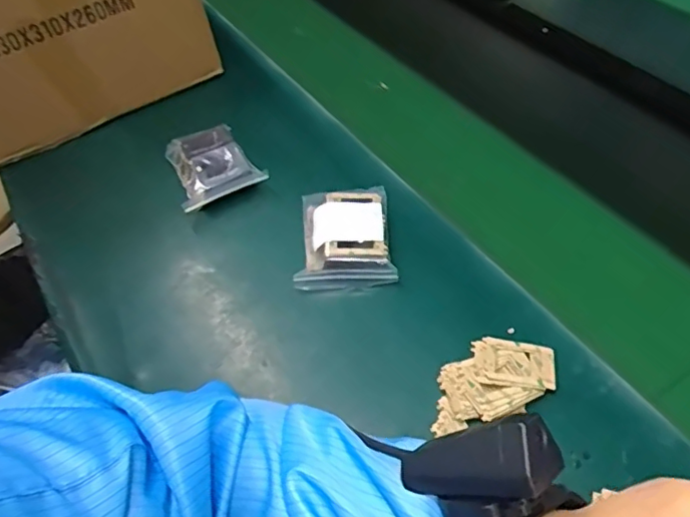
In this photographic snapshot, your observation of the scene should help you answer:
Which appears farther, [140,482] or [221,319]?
[221,319]

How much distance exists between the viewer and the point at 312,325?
49.2 cm

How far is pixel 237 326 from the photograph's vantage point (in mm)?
498

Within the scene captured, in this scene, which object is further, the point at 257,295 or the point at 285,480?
the point at 257,295

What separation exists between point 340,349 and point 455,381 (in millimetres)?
98

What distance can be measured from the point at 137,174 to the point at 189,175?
0.268 feet

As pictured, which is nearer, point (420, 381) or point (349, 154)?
point (420, 381)

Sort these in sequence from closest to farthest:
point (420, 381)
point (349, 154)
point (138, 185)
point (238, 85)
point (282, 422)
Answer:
point (282, 422), point (420, 381), point (349, 154), point (138, 185), point (238, 85)

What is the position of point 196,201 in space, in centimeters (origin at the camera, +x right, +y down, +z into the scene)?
(-14.9, -5.7, 57.1)

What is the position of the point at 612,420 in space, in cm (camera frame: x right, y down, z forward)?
(20.0, 12.1, 42.8)

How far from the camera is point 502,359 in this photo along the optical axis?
442 millimetres

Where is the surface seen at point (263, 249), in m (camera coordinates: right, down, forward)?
(-0.077, -0.008, 0.537)

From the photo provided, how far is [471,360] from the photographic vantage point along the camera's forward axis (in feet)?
1.463

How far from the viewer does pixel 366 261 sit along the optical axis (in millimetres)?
498

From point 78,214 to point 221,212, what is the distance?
0.160m

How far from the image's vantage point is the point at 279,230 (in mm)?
547

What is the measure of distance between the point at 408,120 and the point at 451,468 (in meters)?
0.623

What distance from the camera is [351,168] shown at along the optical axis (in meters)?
0.559

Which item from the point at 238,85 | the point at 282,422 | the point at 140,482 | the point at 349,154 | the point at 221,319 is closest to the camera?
the point at 140,482

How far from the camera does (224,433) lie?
324 mm

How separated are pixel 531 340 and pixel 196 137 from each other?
0.404 meters

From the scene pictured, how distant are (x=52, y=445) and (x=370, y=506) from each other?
0.153m

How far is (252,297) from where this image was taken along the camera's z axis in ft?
1.678
